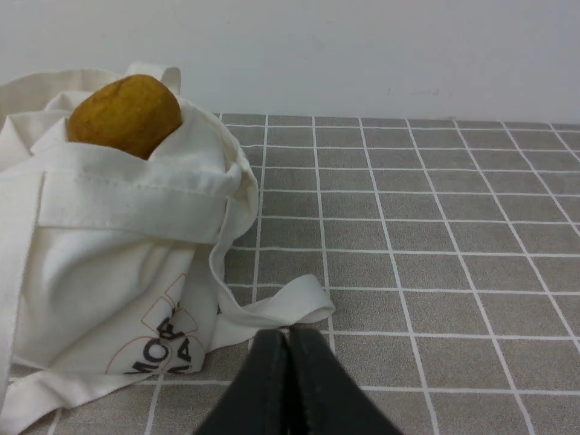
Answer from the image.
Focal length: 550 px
Straight-line distance, the bag at [70, 253] to the point at [293, 290]? Round it.
=> 15 centimetres
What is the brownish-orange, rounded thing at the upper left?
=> It looks like a potato or a similar lumpy piece of produce, though its exact kind isn't clear.
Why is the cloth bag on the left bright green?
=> The cloth bag isn't green; it is white or cream.
Work out how far the bag at [70, 253] is from the camera's viewpoint. Round it.
=> 22 centimetres
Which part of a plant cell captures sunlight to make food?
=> The chloroplast
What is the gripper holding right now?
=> The gripper doesn't appear to be holding anything.
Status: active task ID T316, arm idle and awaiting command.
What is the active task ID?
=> T316
